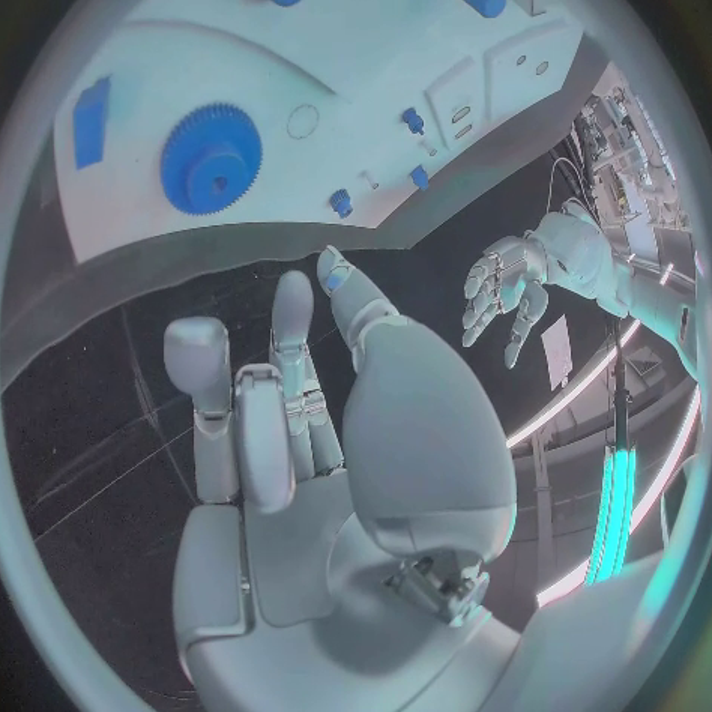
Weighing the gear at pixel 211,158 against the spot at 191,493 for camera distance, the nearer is the gear at pixel 211,158.
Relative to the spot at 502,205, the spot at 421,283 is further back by 37 cm.
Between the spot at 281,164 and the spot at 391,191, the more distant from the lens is the spot at 391,191.
